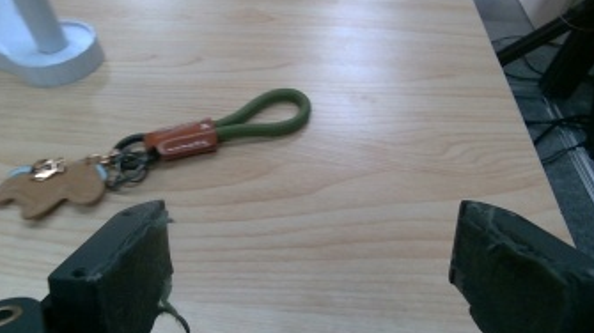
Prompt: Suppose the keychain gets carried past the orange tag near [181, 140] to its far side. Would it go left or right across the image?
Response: right

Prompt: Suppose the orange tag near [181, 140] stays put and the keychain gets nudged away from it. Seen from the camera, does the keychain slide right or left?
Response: left

